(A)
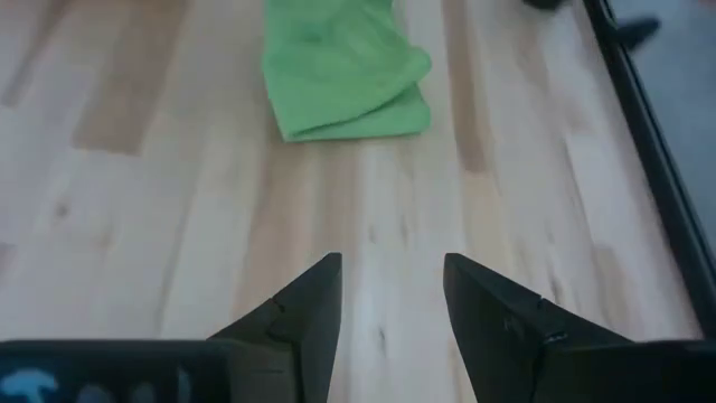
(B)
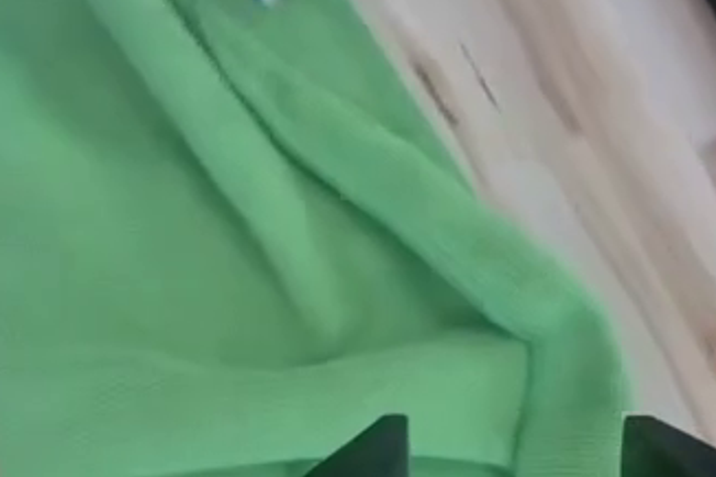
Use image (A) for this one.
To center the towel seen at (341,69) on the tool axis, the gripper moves 2.7 cm left and 5.4 cm up.
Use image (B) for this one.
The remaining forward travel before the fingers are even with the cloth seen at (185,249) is 11.6 cm.
